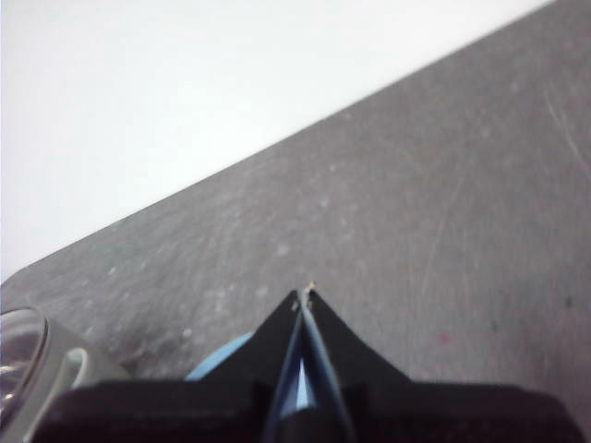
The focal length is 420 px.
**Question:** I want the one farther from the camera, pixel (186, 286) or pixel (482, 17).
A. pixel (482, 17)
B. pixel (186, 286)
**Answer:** A

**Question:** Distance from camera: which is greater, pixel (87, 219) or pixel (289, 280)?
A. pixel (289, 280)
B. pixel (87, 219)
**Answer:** B

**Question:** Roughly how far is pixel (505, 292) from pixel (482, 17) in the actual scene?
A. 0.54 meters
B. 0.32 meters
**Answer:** A

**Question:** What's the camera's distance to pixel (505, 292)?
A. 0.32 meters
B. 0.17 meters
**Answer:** A

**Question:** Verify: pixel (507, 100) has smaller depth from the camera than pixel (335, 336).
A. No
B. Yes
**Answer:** A

